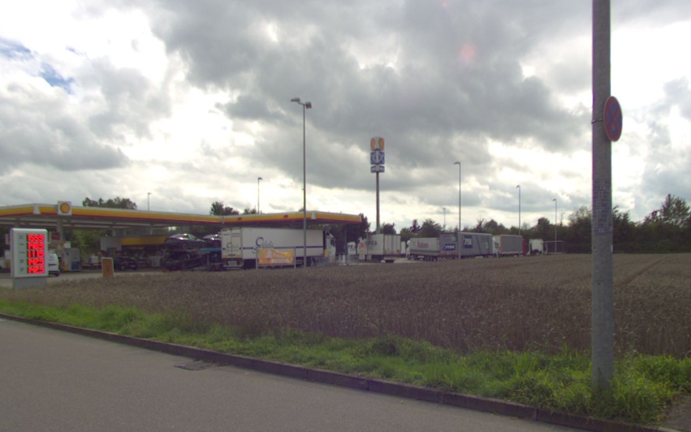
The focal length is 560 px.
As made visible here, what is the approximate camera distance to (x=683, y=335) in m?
6.25

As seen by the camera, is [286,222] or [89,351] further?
[286,222]

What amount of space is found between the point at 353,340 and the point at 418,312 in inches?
49.0

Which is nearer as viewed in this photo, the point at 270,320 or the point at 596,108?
the point at 596,108

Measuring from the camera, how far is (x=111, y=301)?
14.4 meters

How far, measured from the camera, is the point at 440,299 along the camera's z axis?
32.2 ft

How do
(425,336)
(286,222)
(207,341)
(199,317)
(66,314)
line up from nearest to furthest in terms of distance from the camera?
(425,336), (207,341), (199,317), (66,314), (286,222)

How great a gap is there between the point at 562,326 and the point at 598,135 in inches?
115

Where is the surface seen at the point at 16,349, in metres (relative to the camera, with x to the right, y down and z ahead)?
(-5.76, 2.27, 9.74)

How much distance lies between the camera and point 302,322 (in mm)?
9413

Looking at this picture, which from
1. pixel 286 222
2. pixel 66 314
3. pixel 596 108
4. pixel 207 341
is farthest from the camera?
pixel 286 222

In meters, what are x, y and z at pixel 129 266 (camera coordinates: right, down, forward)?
(-23.07, 5.23, 60.16)

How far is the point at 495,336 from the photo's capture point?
7.66 metres

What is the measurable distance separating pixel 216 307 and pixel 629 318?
762cm

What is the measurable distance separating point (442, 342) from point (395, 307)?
1.05 metres

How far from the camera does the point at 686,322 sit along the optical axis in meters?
6.44

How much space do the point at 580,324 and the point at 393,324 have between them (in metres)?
2.70

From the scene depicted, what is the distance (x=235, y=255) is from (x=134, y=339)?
4282 centimetres

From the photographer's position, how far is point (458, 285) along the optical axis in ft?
43.2

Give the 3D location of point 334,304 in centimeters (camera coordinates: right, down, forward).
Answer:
(-20, 160, 1036)

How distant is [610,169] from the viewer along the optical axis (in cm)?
525

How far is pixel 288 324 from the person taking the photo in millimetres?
9172

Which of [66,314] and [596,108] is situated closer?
[596,108]
